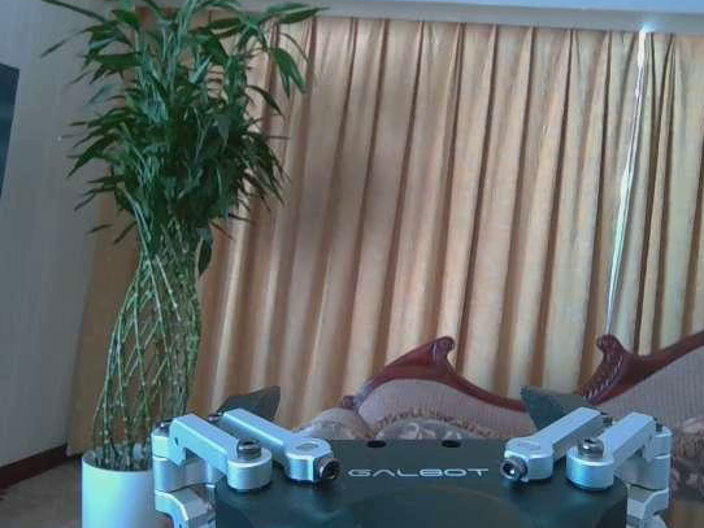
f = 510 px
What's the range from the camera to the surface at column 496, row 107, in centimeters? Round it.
238 centimeters
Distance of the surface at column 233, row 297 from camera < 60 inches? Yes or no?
no
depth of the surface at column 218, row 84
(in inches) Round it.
80 inches
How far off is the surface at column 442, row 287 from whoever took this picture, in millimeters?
2360 millimeters
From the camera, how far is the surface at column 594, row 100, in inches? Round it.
90 inches
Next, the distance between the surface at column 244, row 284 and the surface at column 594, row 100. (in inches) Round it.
73 inches
